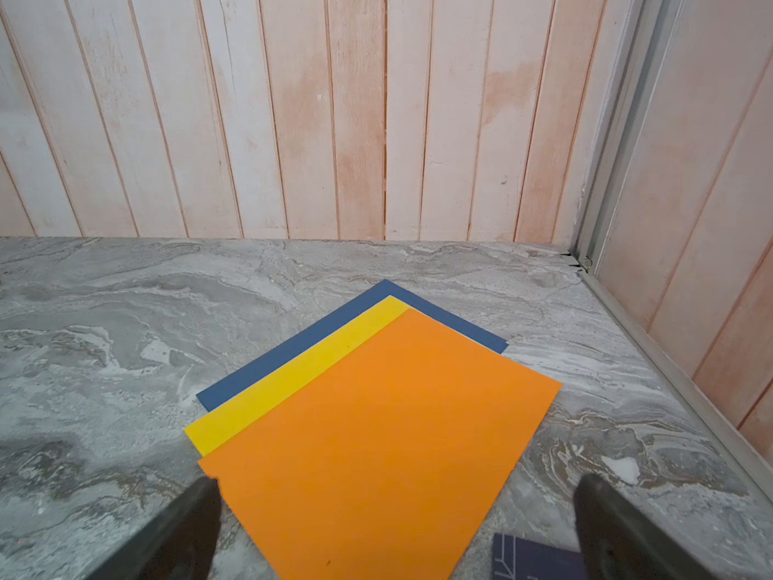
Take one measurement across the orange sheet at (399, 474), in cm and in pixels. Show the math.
Actual size ≈ 21.7 cm
Edges: (273, 566), (539, 374)
Size in the image = √((539 - 273)² + (566 - 374)²) = 328 px
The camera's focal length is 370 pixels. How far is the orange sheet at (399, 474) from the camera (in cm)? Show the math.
Distance = focal length · actual size / size in the image = 370 · 21.7 / 328 = 24.5 cm
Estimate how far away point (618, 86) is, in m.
0.413
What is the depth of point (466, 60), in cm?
41.9
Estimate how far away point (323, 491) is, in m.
0.217
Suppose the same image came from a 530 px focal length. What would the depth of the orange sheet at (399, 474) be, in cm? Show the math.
Distance = focal length · actual size / size in the image = 530 · 21.7 / 328 = 35.1 cm
